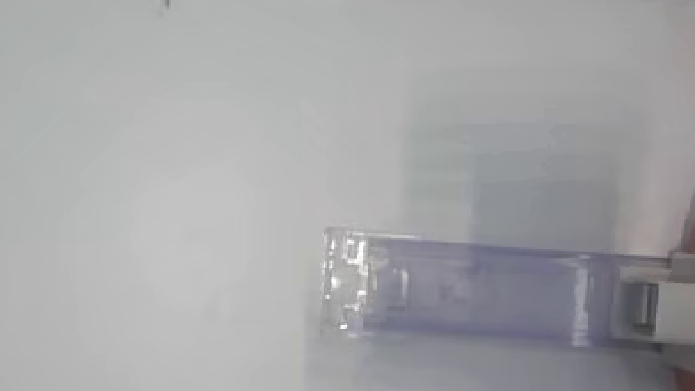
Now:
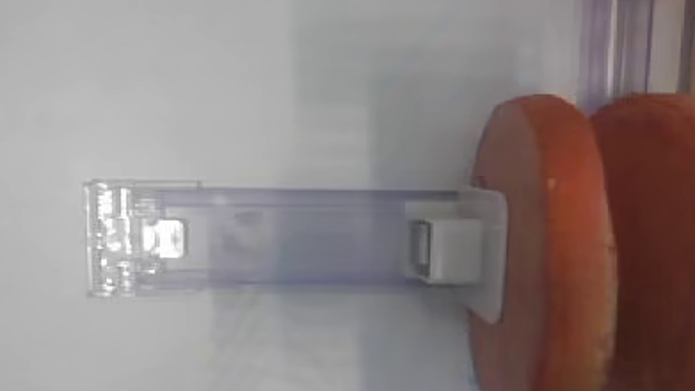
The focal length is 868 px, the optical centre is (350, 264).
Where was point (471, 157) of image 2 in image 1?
[683, 227]
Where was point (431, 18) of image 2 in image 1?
[651, 97]
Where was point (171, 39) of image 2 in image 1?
[410, 107]
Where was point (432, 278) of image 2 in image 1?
[654, 336]
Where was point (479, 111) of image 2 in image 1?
[692, 184]
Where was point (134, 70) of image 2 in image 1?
[375, 132]
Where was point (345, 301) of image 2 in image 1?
[551, 357]
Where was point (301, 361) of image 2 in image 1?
out of view
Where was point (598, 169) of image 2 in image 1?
out of view
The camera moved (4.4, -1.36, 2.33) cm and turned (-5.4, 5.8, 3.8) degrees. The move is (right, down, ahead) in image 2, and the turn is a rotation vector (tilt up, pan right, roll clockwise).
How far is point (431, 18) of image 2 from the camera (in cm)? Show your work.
In image 1: (651, 97)
Lens distortion: small
Without the rotation = (651, 97) rotated by (5.4, -5.8, -3.8) degrees = (547, 0)
Parallax in x = 547 - 431 = 116 px
Pixels from centre = 547 - 350 = 197 px
Depth = (focal length * move right - pixels from centre * move ahead) / parallax = (868 * 4.4 - 197 * 2.33) / 116 = (3819.2 - 459.01) / 116 = 3360.19 / 116 = 29.0 cm
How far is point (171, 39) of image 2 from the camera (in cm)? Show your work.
In image 1: (410, 107)
Lens distortion: small
Without the rotation = (410, 107) rotated by (5.4, -5.8, -3.8) degrees = (309, 20)
Parallax in x = 309 - 171 = 138 px
Pixels from centre = 309 - 350 = -41 px
Depth = (focal length * move right - pixels from centre * move ahead) / parallax = (868 * 4.4 - (-41) * 2.33) / 138 = (3819.2 - (-95.53)) / 138 = 3914.73 / 138 = 28.4 cm
